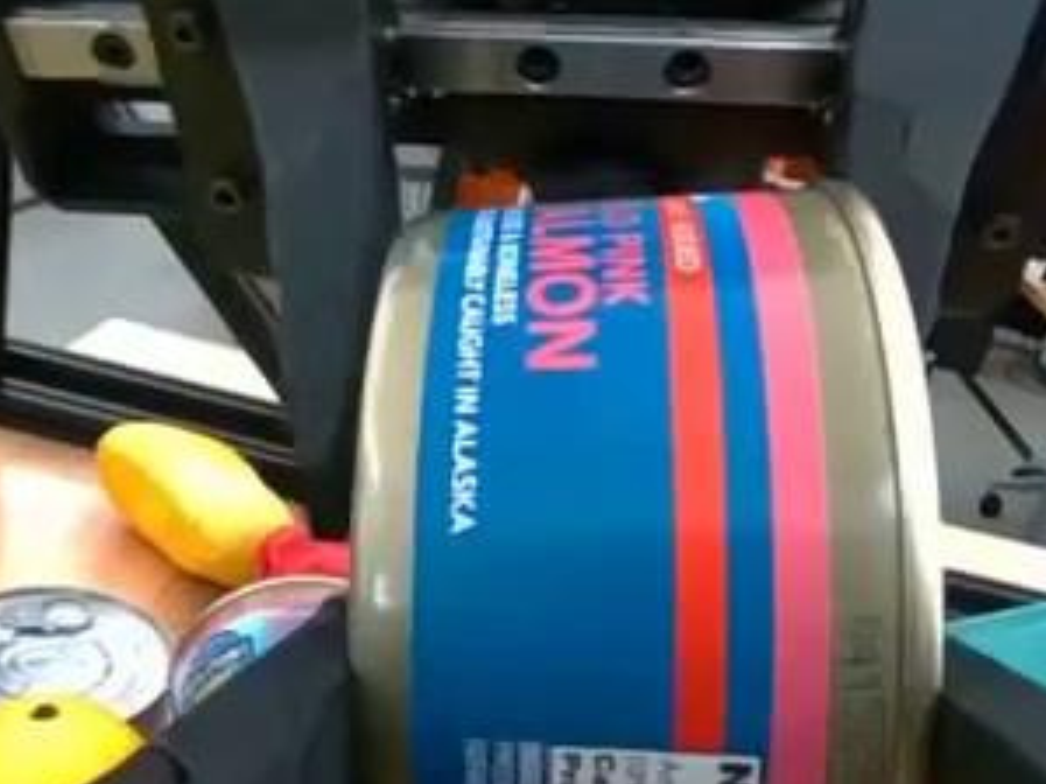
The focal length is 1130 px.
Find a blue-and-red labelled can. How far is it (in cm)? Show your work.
Pixel: (648, 516)
Endpoints: (351, 595), (939, 595)
Span in pixels = 939 - 351 = 588 px
Actual span ≈ 4.5 cm
Depth = focal length * actual span / span in pixels = 1130 * 4.5 / 588 = 8.6 cm
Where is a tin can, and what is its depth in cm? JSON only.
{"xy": [36, 642], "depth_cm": 37.9}
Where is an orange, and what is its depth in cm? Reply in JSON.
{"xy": [26, 750], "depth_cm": 29.1}
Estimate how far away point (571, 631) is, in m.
0.086
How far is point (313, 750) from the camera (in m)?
0.075
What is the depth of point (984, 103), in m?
0.123
